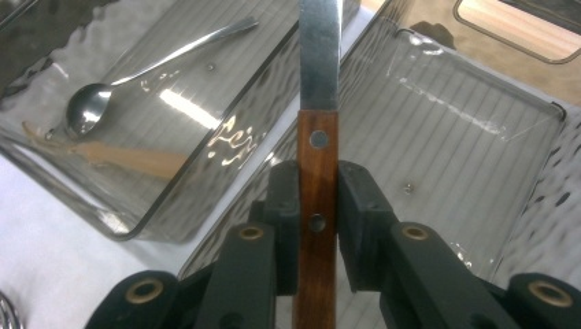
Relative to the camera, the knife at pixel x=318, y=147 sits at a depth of 8.2cm.
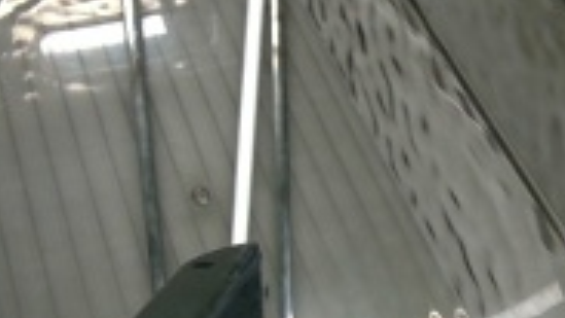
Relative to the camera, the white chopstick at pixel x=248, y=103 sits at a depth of 28.5cm.
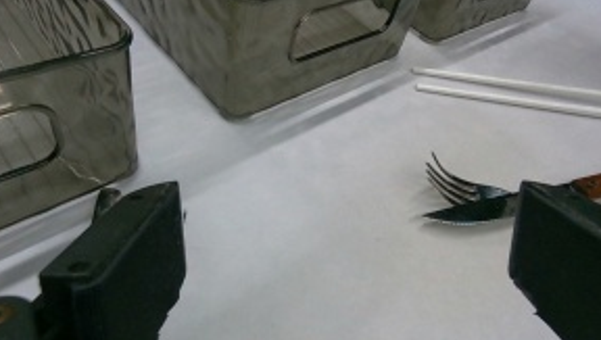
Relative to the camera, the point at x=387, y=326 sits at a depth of 19.4cm.
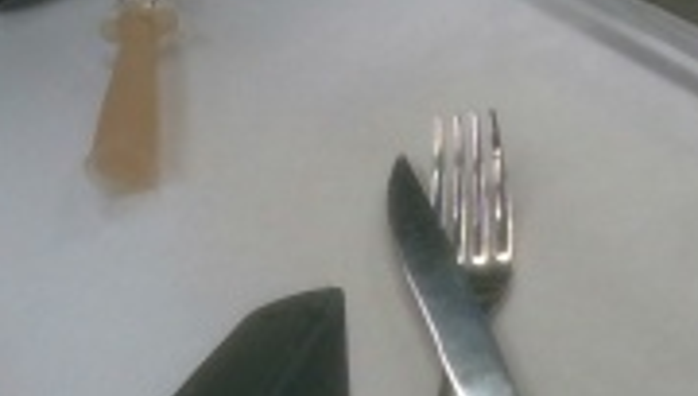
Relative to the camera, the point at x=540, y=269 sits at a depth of 22.3cm.
